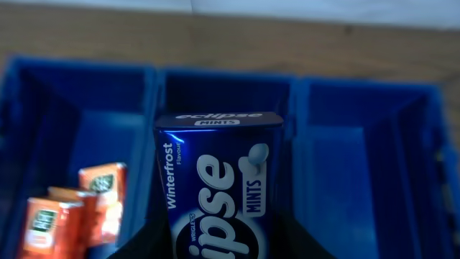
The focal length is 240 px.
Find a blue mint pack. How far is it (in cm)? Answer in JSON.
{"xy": [218, 147], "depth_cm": 6.0}
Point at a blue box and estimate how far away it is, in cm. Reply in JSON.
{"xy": [368, 162], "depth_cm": 22.9}
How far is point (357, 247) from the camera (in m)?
0.206
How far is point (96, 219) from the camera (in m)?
0.171
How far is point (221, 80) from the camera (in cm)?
16.3
